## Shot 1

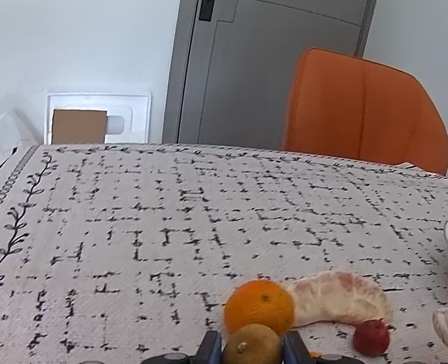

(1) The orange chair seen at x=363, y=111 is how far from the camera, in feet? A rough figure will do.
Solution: 3 feet
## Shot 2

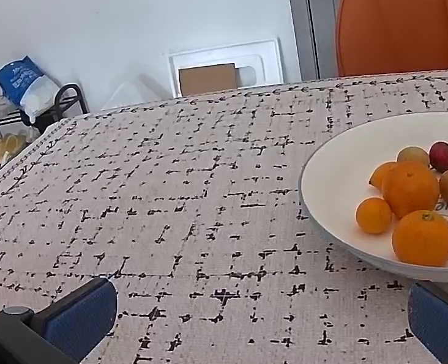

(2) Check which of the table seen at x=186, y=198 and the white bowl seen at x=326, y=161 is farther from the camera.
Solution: the table
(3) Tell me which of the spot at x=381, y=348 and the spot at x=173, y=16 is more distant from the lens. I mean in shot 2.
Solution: the spot at x=173, y=16
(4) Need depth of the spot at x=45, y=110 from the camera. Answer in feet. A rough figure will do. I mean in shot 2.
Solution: 6 feet
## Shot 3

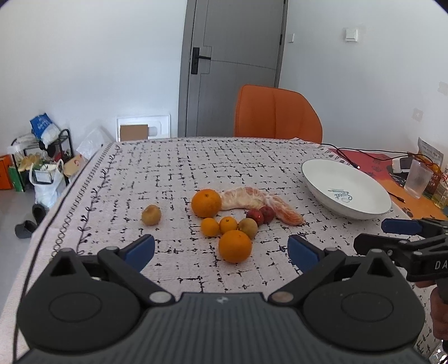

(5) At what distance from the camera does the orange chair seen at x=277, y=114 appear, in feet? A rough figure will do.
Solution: 3 feet
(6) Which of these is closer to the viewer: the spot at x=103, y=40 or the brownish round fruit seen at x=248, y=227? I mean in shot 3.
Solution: the brownish round fruit seen at x=248, y=227
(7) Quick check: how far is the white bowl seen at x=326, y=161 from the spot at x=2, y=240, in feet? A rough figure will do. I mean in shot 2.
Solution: 1 foot
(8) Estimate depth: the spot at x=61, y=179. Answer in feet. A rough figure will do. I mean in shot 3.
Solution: 4 feet
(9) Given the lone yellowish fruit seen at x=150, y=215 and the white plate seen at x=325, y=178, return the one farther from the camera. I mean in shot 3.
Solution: the white plate
